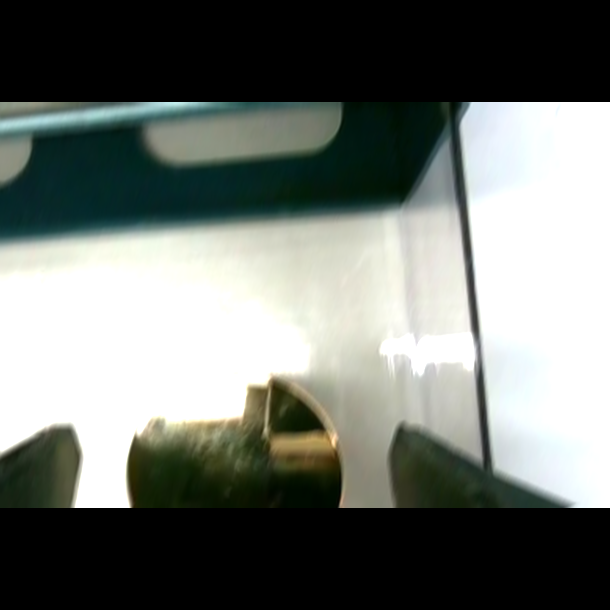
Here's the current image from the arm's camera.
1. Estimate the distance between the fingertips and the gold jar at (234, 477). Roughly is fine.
about 11mm
